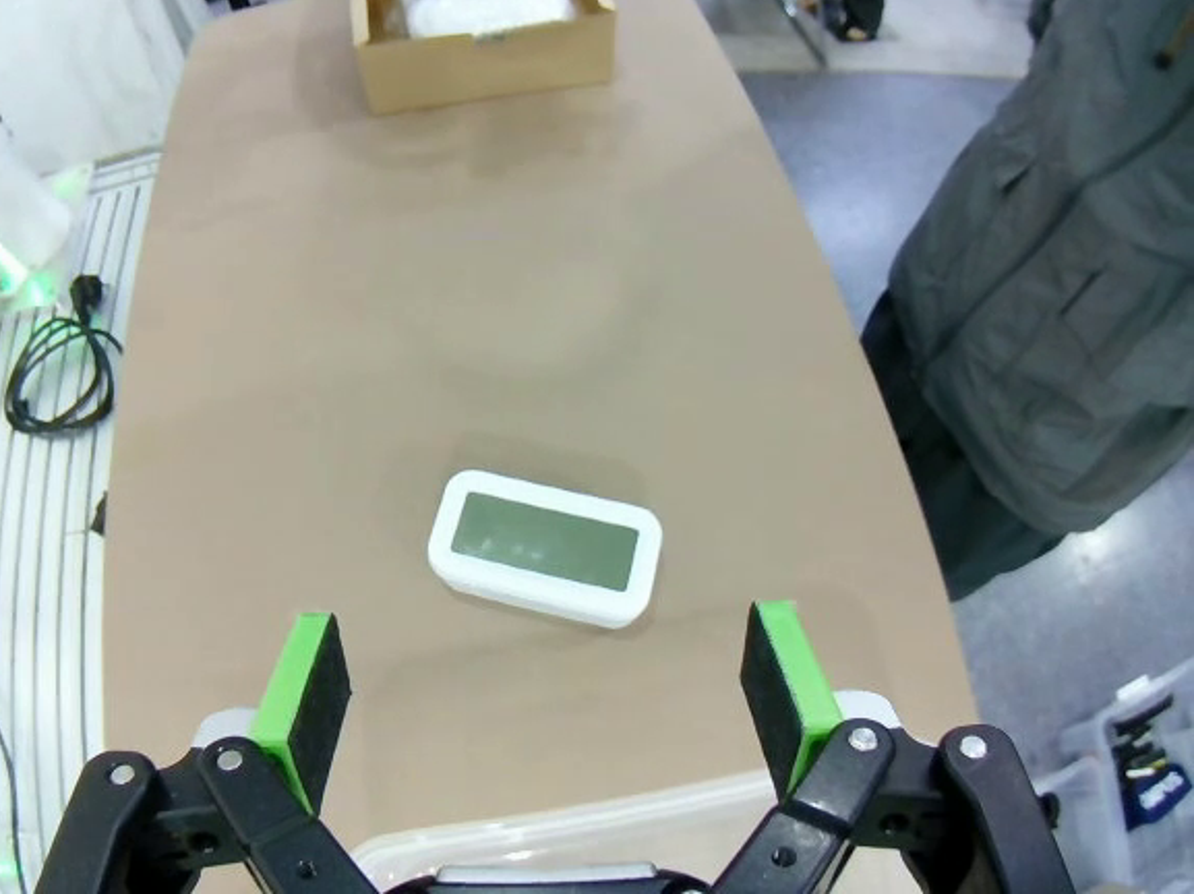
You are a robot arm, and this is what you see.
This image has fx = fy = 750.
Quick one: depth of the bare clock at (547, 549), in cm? Roughly 44.3 centimeters.
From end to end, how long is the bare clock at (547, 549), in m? Maybe 0.136 meters.
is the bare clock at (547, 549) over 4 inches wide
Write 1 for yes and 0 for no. 0
